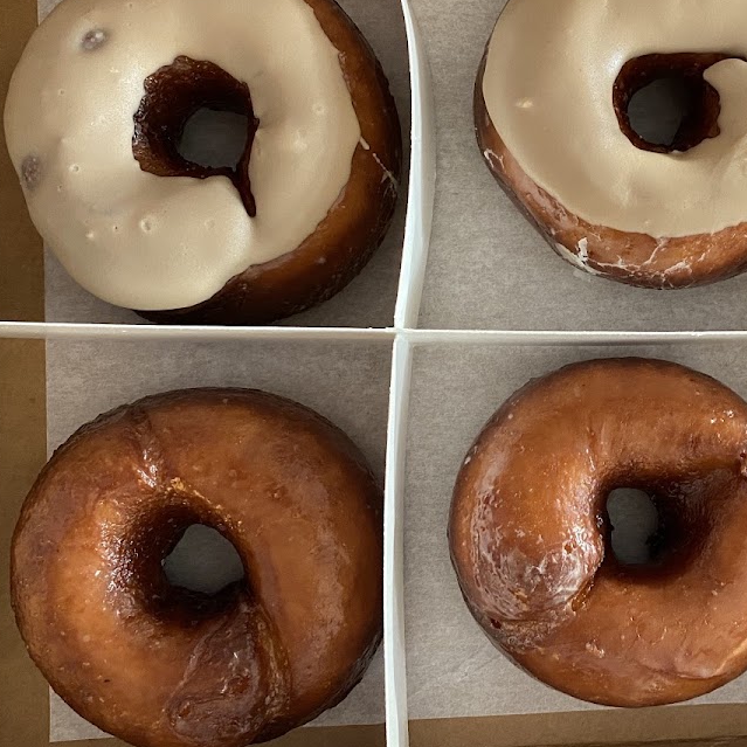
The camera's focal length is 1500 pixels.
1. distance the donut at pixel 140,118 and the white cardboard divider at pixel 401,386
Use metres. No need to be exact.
0.09 metres.
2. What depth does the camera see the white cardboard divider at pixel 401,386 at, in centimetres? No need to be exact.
34 centimetres.
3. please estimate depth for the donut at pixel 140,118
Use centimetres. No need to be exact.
35 centimetres.
